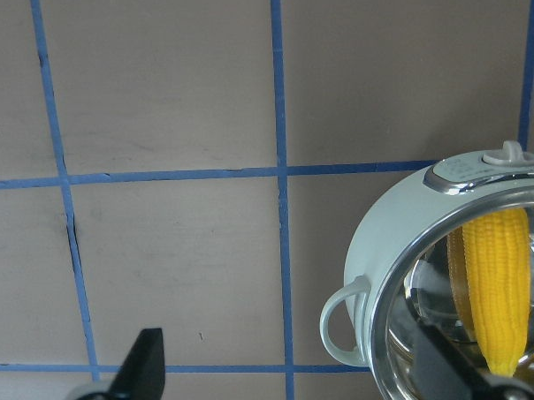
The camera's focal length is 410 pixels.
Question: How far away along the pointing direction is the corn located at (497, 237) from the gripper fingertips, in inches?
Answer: 7.0 inches

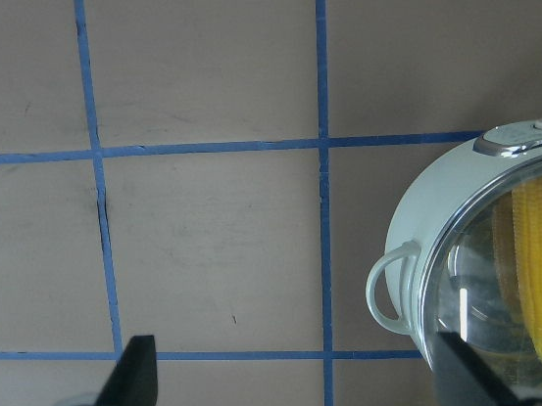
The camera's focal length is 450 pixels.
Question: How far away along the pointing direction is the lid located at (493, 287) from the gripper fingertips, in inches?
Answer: 10.6 inches

